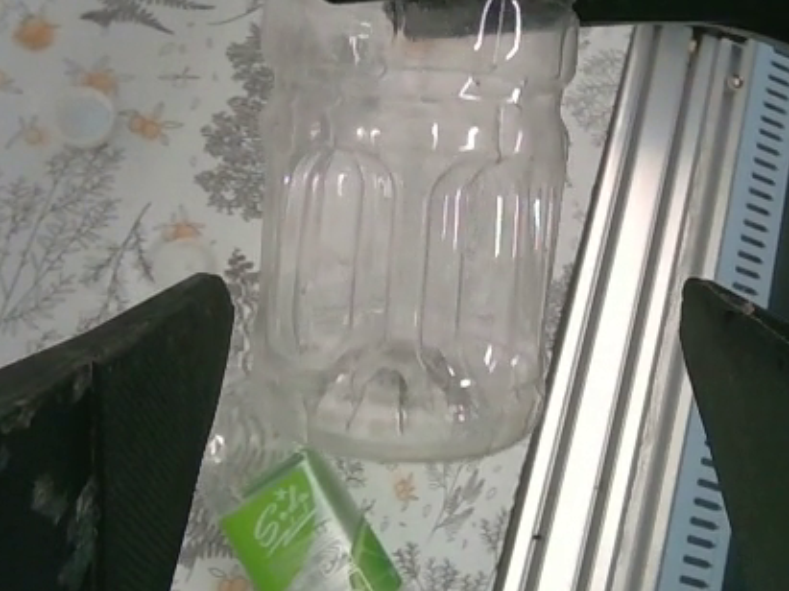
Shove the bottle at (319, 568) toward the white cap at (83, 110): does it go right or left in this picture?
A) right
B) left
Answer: B)
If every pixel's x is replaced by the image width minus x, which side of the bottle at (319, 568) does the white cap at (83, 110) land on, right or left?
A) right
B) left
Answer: A)
